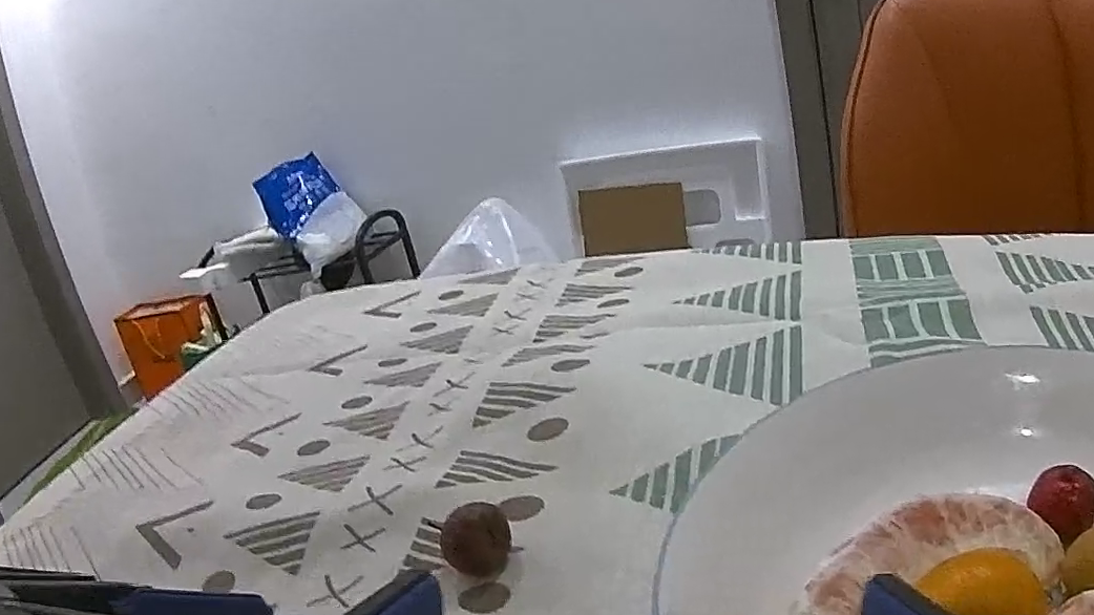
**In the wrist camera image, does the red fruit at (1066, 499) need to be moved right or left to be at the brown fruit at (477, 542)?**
left

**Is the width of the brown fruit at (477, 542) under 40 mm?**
Yes.

